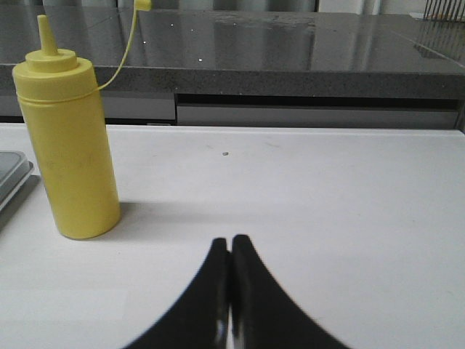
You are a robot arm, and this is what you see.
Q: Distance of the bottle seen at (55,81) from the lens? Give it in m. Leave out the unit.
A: 0.271
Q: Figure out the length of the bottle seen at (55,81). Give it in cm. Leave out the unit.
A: 19.5
